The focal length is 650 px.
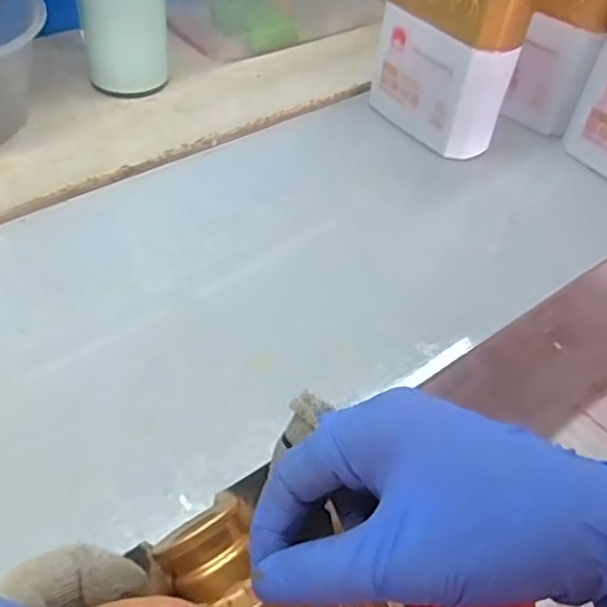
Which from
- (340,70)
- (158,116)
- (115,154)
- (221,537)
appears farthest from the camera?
(340,70)

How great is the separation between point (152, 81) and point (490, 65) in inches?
10.37

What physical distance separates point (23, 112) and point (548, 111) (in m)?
0.41

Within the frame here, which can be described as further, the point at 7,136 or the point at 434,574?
the point at 7,136

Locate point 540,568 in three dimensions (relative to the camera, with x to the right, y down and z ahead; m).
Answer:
(0.067, 0.075, 0.193)

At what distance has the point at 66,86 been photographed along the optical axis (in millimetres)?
525

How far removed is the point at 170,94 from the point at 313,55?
14.1 cm

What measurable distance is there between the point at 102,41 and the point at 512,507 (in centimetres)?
45.0

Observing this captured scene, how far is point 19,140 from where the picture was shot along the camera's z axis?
0.46 meters

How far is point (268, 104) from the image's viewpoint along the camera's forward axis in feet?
1.74

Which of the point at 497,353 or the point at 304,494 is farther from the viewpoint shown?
the point at 497,353

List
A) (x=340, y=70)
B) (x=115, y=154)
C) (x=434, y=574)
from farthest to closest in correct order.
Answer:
(x=340, y=70) > (x=115, y=154) > (x=434, y=574)

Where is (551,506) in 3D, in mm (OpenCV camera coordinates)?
(72, 59, 196)

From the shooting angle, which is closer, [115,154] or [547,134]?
[115,154]

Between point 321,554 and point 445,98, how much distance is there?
0.37 metres

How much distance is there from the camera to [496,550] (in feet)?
0.63

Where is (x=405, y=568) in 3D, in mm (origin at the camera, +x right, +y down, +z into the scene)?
(30, 77, 196)

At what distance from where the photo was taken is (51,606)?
213 millimetres

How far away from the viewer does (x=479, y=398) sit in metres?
0.50

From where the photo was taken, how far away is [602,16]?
0.47 m

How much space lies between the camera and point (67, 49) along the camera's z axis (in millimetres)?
573

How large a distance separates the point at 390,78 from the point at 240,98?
0.403 ft

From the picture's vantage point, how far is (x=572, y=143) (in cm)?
52.2
